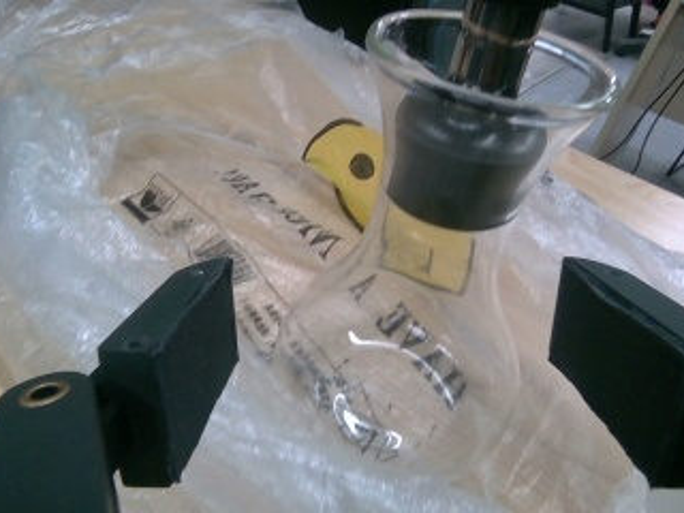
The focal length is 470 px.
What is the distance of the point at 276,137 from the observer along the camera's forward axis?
0.33 meters

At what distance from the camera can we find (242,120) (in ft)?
1.12

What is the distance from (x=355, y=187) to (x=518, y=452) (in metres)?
0.17

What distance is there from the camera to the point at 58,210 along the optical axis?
17.9 centimetres

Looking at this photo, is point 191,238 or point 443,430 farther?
point 191,238

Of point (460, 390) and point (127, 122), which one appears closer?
point (460, 390)

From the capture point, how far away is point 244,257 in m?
0.25

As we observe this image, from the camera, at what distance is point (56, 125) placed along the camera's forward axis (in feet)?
0.73

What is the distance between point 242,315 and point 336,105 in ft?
0.50

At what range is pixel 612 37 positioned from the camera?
2490 mm

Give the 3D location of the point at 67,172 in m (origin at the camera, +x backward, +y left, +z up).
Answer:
(-0.199, 0.116, 0.036)

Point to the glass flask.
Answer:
[439,266]

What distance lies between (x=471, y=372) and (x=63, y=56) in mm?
284

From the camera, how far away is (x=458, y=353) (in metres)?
0.21

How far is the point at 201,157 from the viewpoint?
0.31m

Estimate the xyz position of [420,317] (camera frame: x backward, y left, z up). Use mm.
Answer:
(-219, -37, -29)

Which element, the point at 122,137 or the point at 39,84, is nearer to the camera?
the point at 39,84

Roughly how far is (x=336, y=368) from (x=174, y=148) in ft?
0.65
